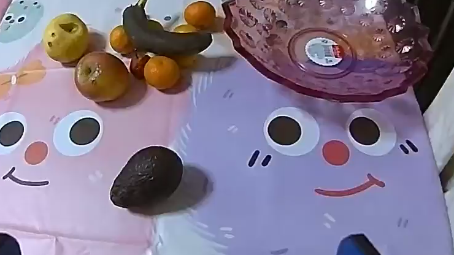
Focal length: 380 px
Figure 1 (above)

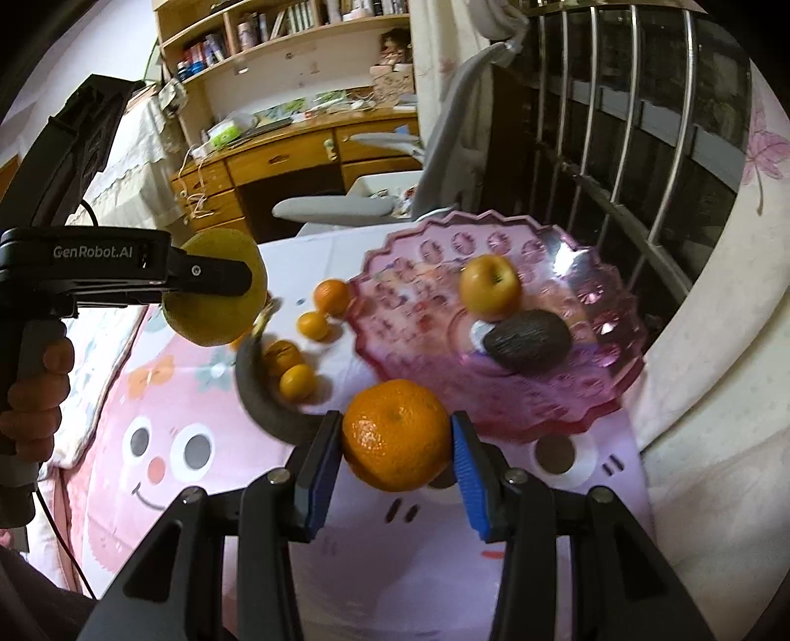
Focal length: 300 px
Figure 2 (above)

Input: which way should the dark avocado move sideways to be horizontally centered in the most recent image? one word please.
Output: Left.
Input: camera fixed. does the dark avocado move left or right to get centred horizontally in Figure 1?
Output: Right.
